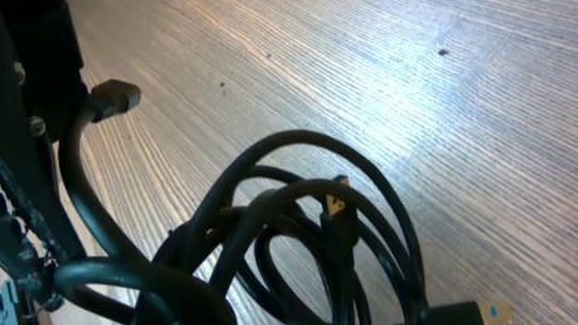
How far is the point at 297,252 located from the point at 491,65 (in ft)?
0.52

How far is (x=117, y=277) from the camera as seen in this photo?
8.8 cm

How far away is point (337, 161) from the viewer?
12.26 inches

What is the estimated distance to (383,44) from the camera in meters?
0.33

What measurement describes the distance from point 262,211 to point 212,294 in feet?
0.10

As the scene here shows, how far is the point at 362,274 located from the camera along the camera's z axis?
27.2 centimetres

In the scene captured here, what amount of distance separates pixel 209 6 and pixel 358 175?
0.896ft

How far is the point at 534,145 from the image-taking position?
0.25 m

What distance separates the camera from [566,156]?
24.2 centimetres

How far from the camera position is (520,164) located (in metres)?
0.25

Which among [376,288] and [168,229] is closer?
[376,288]

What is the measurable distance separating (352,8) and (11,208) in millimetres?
313

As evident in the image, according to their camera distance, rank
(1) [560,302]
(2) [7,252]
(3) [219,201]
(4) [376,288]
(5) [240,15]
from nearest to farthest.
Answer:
(2) [7,252] → (3) [219,201] → (1) [560,302] → (4) [376,288] → (5) [240,15]

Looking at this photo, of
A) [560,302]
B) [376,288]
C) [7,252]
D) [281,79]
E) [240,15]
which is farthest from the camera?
[240,15]

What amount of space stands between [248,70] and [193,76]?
2.83 inches

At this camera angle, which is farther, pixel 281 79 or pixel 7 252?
pixel 281 79

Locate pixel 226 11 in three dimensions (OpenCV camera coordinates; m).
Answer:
(-0.063, -0.150, 0.448)

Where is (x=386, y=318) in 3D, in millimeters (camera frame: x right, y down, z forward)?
(54, 88, 256)

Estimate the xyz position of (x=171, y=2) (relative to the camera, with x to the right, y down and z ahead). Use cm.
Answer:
(-13.8, -18.7, 51.7)

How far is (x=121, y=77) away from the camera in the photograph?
519 mm

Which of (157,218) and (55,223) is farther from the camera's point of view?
(157,218)

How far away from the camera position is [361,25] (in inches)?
13.65
